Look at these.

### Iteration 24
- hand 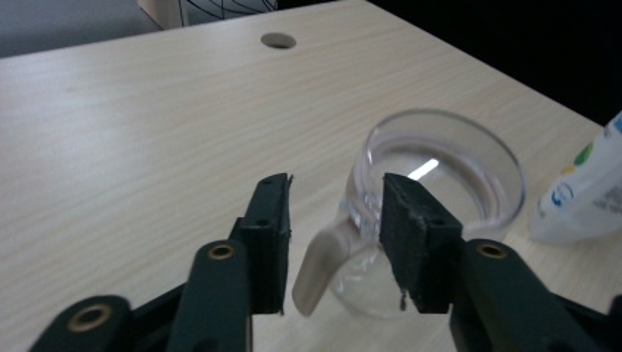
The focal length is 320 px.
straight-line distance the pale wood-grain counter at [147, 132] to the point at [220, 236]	129 mm
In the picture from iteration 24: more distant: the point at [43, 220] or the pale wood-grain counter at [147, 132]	The pale wood-grain counter at [147, 132]
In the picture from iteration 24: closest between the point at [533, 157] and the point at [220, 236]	The point at [220, 236]

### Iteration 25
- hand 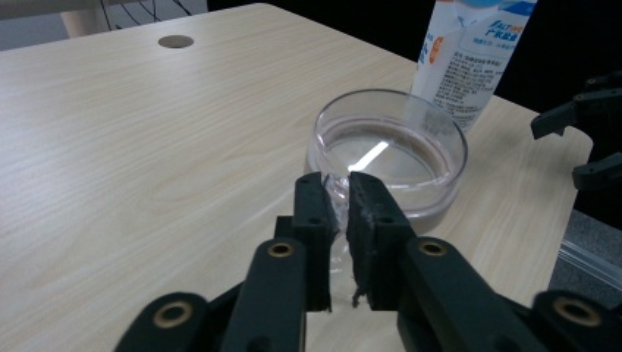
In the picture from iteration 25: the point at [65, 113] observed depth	310 mm
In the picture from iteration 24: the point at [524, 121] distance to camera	382 mm
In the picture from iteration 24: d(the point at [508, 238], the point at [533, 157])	129 mm
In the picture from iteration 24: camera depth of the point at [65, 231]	209 mm
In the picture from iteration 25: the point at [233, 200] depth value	253 mm
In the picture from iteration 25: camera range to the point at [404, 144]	182 mm
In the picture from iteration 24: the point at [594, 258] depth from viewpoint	253 mm
